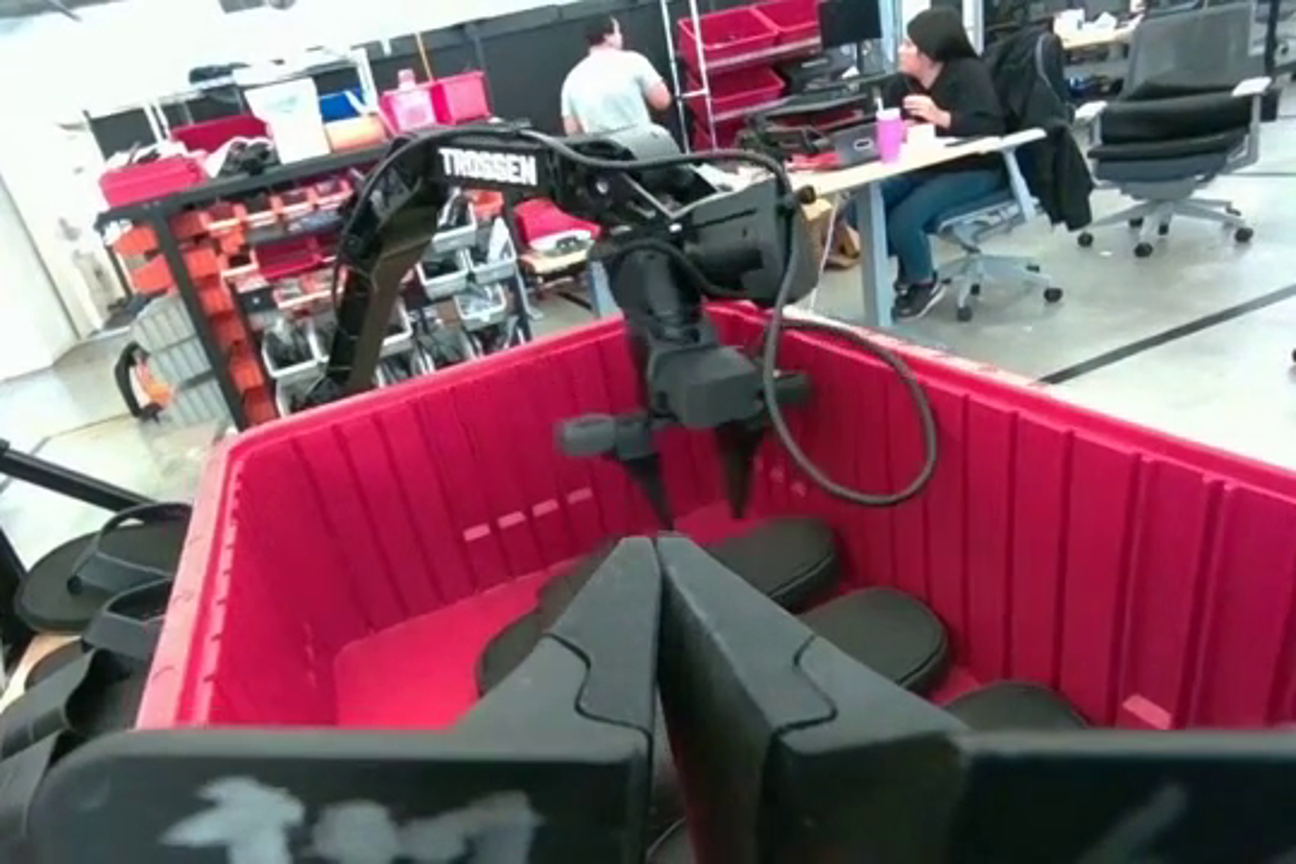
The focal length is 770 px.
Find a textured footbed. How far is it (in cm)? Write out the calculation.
Position in the image: (877, 622)
Endpoints: (838, 599), (946, 666)
Apparent size = √((946 - 838)² + (666 - 599)²) = 127 px
Physical size ≈ 7.3 cm
Distance from the camera = focal length · physical size / apparent size = 770 · 7.3 / 127 = 44.3 cm
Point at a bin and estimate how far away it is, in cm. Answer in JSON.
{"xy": [1117, 555], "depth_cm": 32.7}
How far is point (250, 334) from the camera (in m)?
2.541
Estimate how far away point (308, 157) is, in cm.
224.7
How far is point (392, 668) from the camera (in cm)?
58.0
